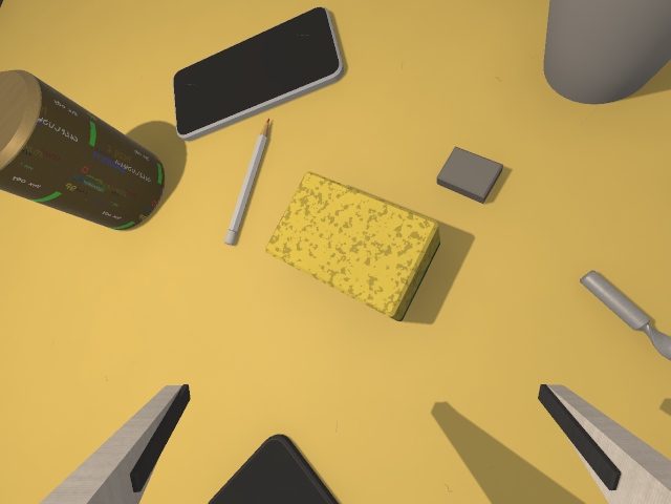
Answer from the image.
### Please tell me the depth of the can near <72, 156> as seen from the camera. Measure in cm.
23.7

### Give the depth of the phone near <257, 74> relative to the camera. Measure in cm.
30.3

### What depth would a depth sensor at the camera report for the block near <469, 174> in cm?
22.7

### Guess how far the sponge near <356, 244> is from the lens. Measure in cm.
20.9

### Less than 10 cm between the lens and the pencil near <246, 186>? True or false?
False

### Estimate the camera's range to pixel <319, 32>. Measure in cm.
29.4

